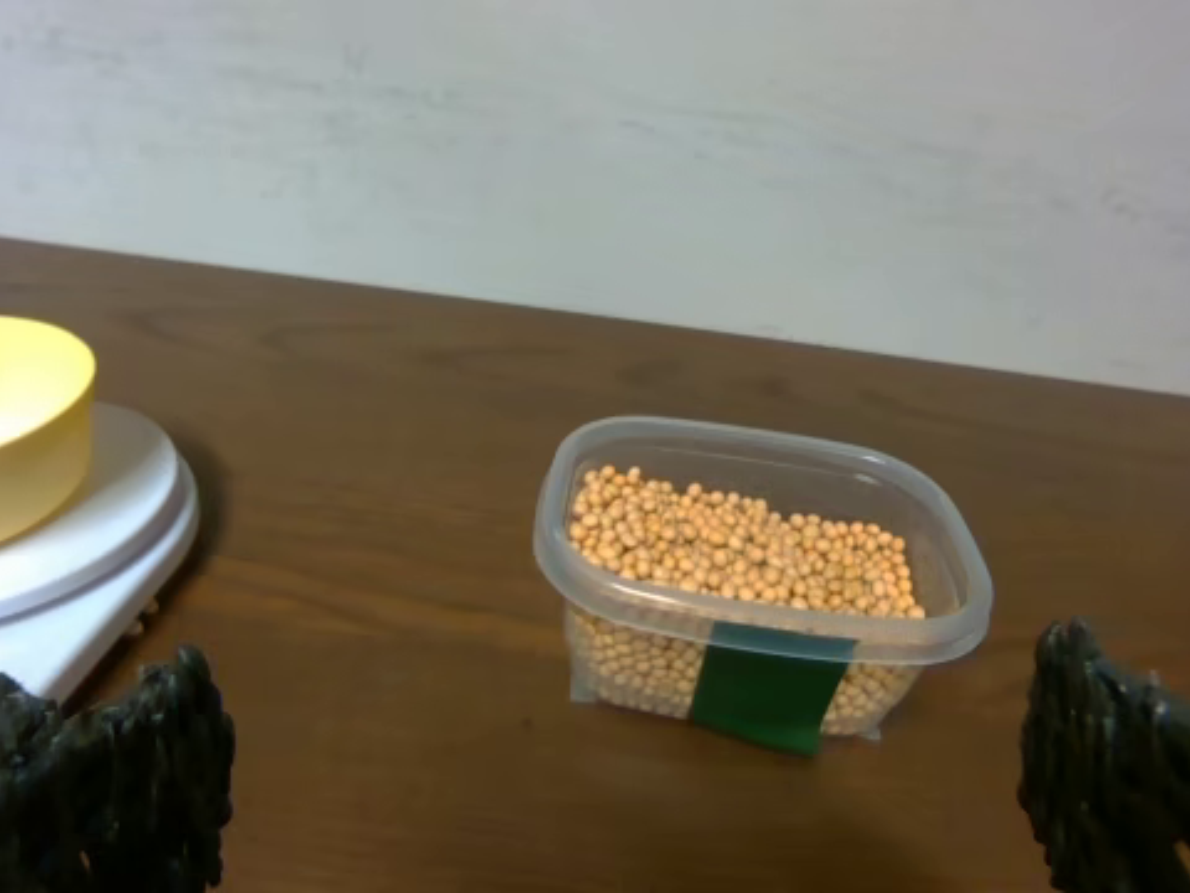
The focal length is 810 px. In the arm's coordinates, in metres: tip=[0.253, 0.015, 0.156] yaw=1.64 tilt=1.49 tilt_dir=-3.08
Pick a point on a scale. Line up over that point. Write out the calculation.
Scale: pixel (35, 569)
Where the gripper would land: below the picture
Offset right in the picture ≈ -0.188 m
Offset up in the picture ≈ 0.153 m
Picture right, in the arm's axes = (cos(yaw), sin(yaw)) = (cos(1.64), sin(1.64)) = (-0.069, 0.998)
Picture up, in the arm's axes = (-sin(yaw), cos(yaw)) = (-0.998, -0.069)
Move = offset right · picture right + offset up · picture up = -0.188 · (-0.069, 0.998) + 0.153 · (-0.998, -0.069) = (-0.140, -0.198) m
Goal = tip + move = (0.253, 0.015) + (-0.140, -0.198) = (0.113, -0.183) m
Length of the move = √((-0.140)² + (-0.198)²) = 0.242 m
Lined up already (within 0.02 m)? 0.242 ≥ 0.02, so no
